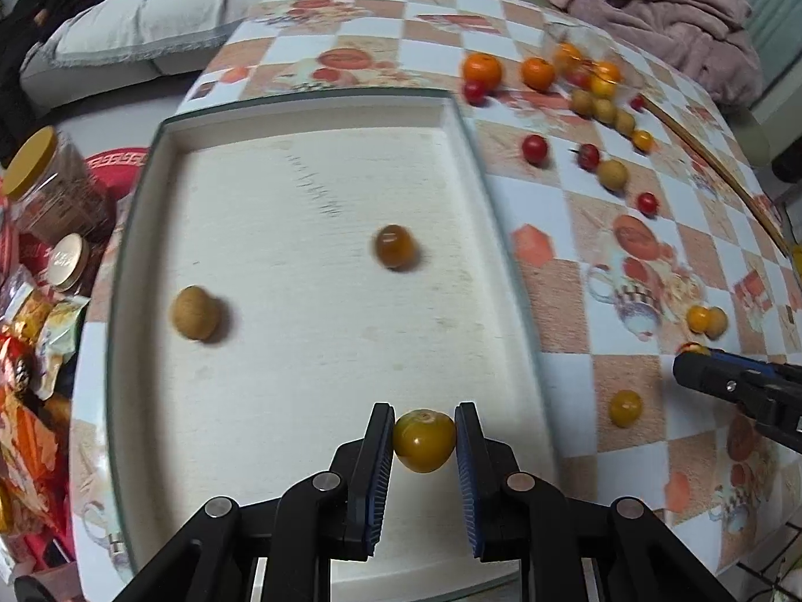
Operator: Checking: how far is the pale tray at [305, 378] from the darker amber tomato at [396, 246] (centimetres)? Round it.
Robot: Roughly 8 centimetres.
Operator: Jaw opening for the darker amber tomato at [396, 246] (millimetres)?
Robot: Roughly 24 millimetres.
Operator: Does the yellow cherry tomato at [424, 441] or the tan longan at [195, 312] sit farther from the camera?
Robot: The tan longan.
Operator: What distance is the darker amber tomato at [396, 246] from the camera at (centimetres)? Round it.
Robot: Roughly 18 centimetres.
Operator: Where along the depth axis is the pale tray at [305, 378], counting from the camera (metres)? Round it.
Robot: Roughly 0.17 metres.
